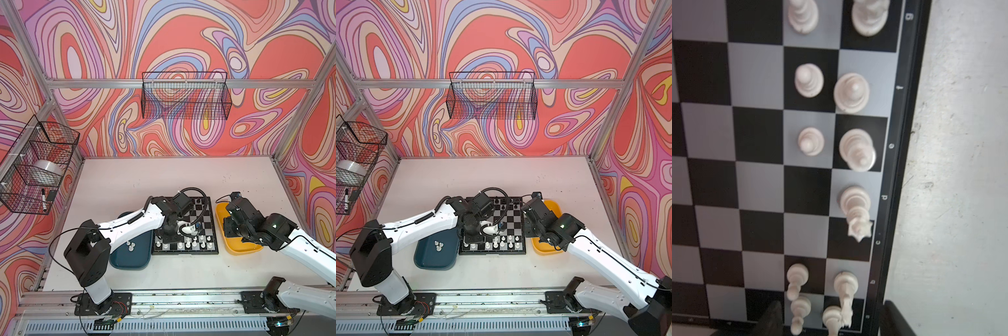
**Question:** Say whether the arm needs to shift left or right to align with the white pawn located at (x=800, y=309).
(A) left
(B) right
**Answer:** (A)

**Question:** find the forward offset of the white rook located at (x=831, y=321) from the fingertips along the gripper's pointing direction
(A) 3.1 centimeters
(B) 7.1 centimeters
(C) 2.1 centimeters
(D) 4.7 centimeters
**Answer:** (D)

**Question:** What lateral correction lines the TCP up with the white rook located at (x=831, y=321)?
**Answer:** right by 0.3 centimeters

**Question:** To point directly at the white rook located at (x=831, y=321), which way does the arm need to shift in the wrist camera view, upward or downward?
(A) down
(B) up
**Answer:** (A)

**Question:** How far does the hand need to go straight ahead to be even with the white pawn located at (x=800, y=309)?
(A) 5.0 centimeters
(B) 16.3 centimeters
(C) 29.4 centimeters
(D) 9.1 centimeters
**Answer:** (A)

